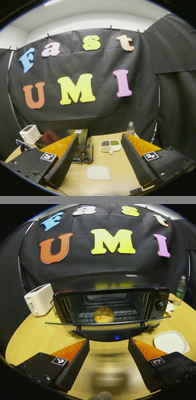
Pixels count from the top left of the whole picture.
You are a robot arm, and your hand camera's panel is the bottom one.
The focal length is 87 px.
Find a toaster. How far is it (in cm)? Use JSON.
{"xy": [39, 299], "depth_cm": 33.6}
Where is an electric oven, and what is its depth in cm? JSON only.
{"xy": [111, 304], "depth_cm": 37.4}
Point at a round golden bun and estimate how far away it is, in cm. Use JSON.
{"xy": [103, 314], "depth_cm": 24.2}
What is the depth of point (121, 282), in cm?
23.7
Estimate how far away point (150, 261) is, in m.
0.541
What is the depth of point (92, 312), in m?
0.332
